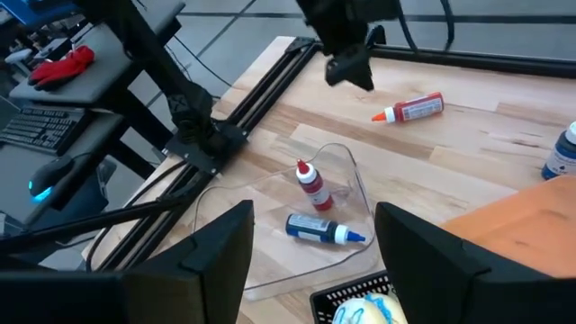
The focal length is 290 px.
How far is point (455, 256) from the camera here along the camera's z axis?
2.55 inches

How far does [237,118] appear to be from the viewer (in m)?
0.706

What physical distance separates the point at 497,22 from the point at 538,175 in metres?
1.959

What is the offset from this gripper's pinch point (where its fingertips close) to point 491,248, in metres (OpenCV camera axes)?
(0.252, 0.091, 0.265)

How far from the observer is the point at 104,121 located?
0.848m

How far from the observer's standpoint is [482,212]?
354 millimetres

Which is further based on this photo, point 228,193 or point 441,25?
point 441,25

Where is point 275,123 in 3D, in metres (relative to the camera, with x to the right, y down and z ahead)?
(-0.029, -0.091, 0.668)

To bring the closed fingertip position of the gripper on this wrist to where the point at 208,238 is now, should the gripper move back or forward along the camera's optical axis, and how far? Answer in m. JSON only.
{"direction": "back", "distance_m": 0.034}

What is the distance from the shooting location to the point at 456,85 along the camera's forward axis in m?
0.543

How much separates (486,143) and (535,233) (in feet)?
0.497

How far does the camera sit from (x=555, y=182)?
0.340 m

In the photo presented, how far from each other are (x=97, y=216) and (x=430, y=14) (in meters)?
2.448

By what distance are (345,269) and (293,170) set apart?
214 millimetres

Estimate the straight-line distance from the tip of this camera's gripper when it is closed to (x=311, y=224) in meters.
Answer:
0.345

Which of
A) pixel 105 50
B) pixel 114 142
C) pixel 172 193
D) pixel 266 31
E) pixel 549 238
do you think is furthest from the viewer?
pixel 266 31

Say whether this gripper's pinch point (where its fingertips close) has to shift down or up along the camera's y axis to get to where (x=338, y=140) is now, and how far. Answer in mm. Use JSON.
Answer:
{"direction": "up", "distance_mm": 63}

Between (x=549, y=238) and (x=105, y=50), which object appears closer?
(x=549, y=238)

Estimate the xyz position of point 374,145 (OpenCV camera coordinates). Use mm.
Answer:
(157, -34, 535)

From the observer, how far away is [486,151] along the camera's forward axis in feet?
1.481

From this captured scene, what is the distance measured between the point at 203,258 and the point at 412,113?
52.1 centimetres

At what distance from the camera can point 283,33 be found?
2.702 metres

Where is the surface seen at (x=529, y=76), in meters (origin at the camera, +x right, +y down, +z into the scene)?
(0.415, -0.150, 0.499)

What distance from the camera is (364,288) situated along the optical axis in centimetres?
36.7

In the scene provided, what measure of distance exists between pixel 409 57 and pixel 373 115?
16.9cm

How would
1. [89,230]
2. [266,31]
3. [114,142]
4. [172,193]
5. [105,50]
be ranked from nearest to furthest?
[89,230] < [172,193] < [114,142] < [105,50] < [266,31]

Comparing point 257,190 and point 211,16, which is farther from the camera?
point 211,16
